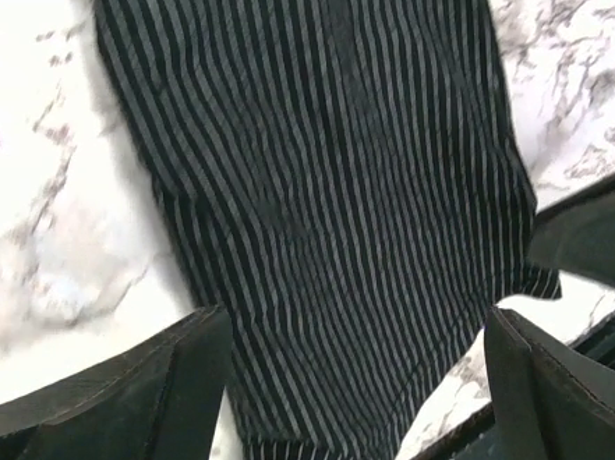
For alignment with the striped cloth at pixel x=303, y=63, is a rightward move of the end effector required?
No.

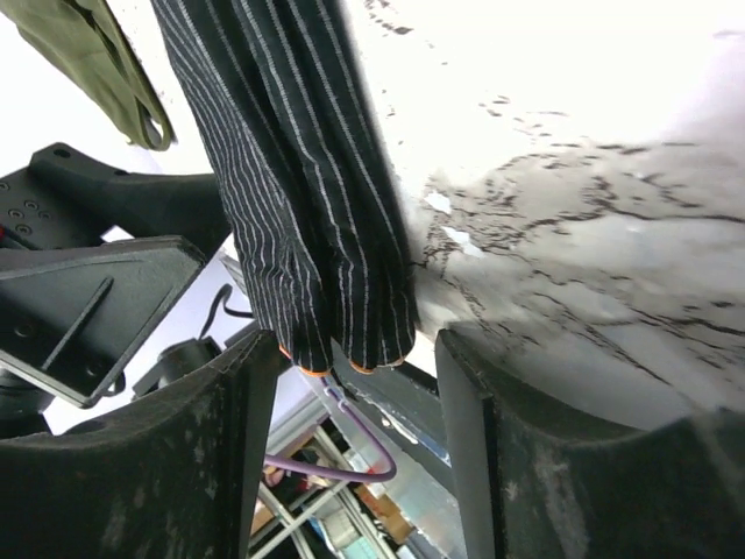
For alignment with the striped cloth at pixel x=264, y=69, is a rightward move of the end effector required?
No.

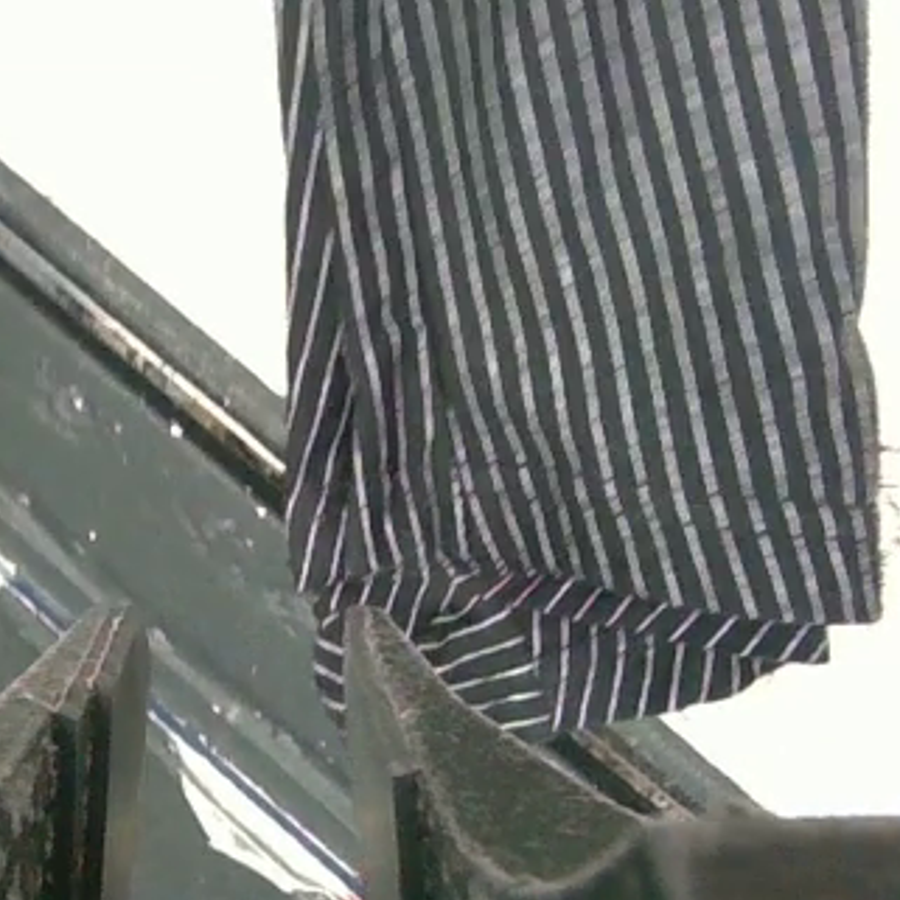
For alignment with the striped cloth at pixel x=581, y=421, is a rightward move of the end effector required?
Yes.

